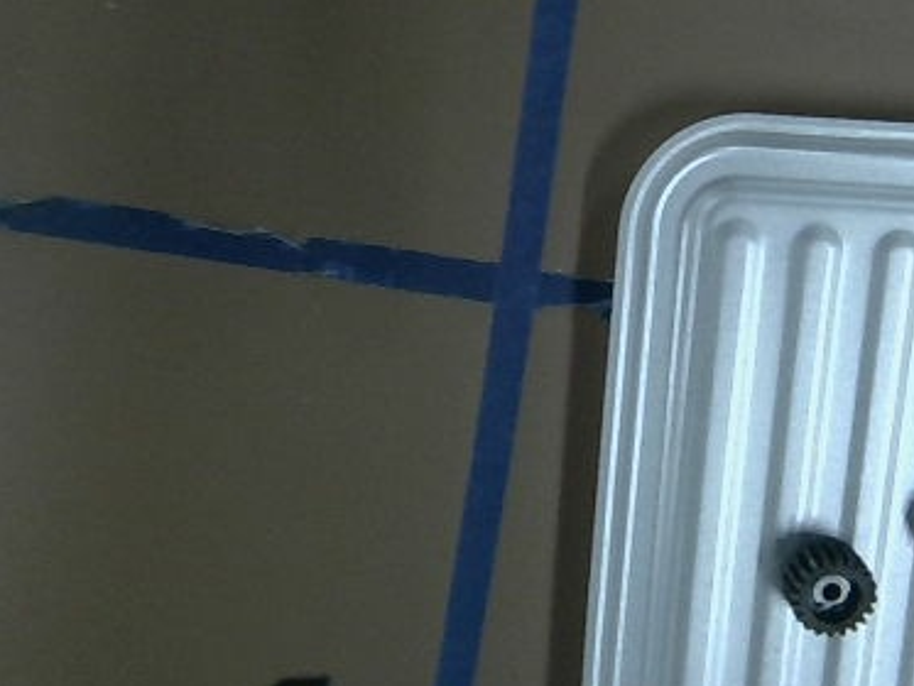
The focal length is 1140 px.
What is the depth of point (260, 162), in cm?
27.1
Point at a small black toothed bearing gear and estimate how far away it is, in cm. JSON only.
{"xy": [829, 584], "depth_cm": 28.8}
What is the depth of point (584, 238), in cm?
27.6
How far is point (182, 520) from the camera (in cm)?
28.6
